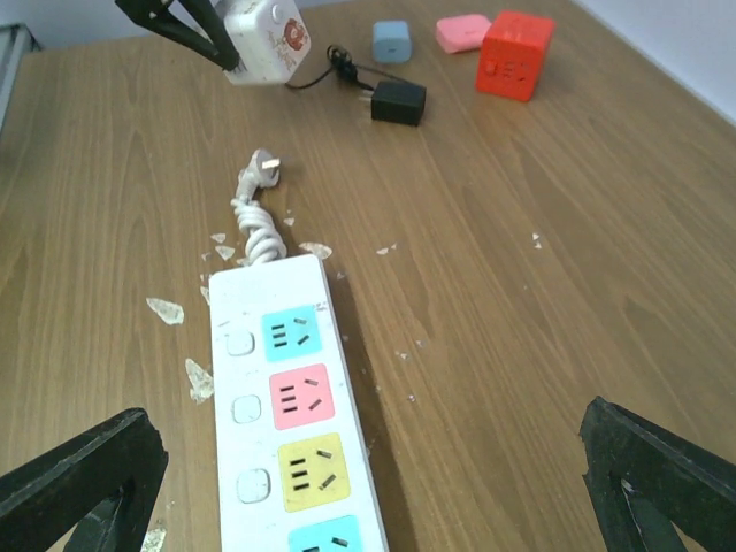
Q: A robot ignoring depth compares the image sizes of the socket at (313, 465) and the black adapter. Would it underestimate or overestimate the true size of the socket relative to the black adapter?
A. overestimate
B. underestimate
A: A. overestimate
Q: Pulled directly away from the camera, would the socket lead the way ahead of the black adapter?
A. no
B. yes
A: A. no
